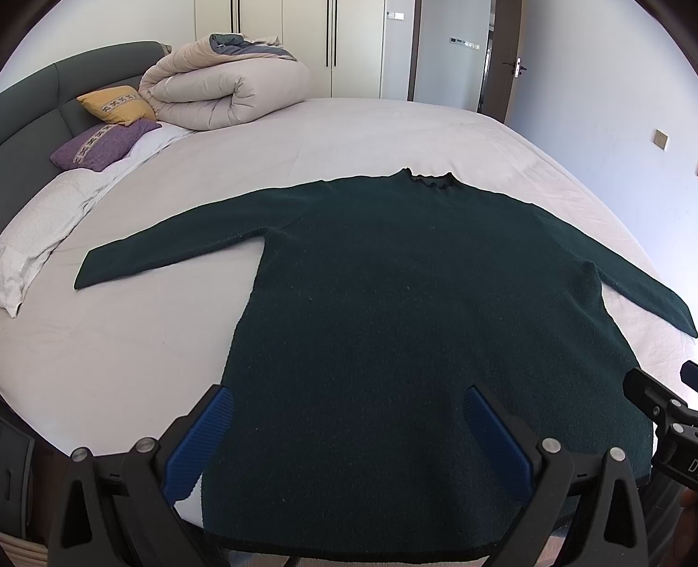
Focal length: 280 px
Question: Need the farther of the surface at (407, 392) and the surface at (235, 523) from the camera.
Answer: the surface at (407, 392)

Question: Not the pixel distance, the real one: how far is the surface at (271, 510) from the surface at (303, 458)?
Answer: approximately 4.7 centimeters

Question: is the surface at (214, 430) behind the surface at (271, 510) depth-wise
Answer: no

